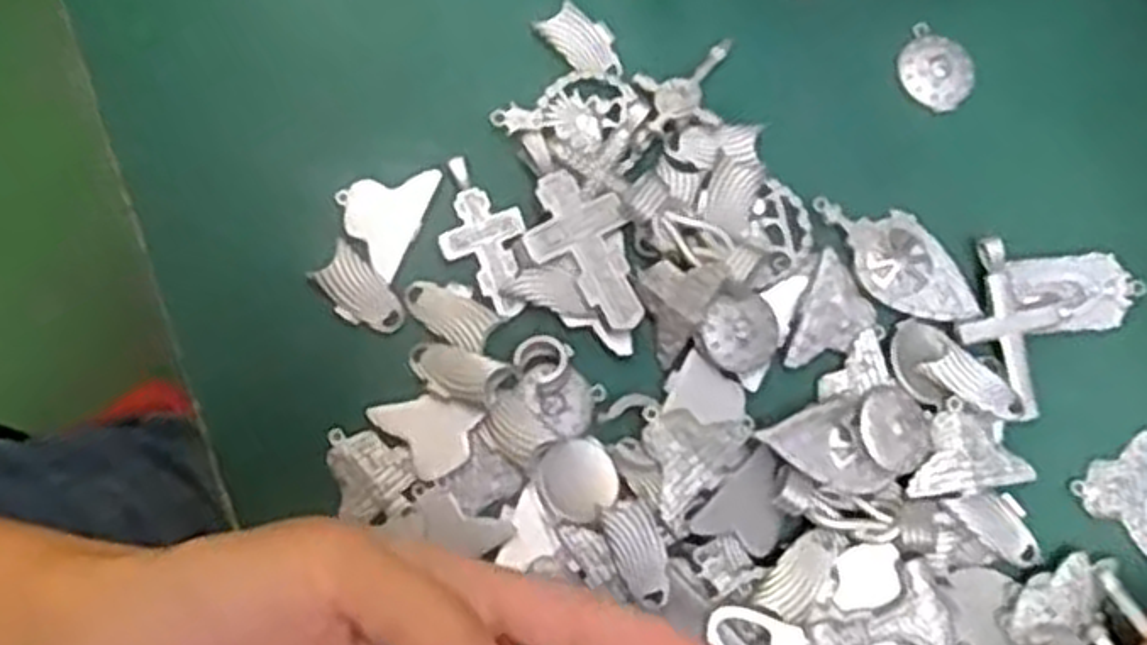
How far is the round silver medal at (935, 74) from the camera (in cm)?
36.0
